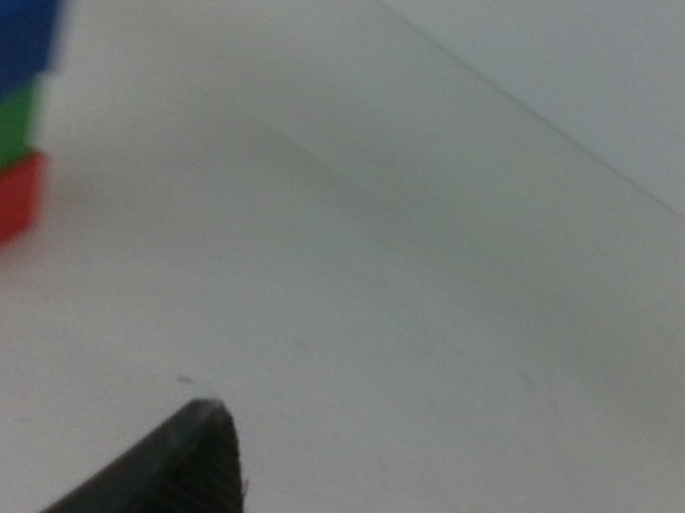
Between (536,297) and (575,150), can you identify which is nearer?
(536,297)

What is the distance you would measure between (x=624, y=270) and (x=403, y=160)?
0.539 feet

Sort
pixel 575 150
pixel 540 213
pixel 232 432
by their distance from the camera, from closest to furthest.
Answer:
1. pixel 232 432
2. pixel 540 213
3. pixel 575 150

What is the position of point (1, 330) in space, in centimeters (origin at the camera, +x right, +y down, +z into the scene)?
(-14.9, 3.2, 43.1)

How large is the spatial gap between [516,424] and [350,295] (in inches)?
4.44

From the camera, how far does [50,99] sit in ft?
1.721

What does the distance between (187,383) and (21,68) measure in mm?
157

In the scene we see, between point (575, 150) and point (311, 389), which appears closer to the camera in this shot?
point (311, 389)

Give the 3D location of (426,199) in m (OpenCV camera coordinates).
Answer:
(0.052, -0.036, 0.576)

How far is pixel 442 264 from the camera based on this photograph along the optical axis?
545mm

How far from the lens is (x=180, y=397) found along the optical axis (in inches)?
17.24

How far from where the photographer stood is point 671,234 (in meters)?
0.638

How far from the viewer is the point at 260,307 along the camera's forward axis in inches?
19.03

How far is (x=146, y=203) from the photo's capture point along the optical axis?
50.1 centimetres

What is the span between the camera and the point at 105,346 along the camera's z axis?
0.442 m

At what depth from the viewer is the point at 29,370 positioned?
0.423m

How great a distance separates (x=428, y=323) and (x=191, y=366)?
0.443 feet

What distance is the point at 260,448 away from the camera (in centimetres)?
43.4

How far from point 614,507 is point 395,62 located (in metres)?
0.337

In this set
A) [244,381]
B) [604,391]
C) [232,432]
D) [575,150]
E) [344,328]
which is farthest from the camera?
[575,150]

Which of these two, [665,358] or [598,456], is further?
[665,358]

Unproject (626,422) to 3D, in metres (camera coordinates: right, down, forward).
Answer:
(0.161, 0.095, 0.516)
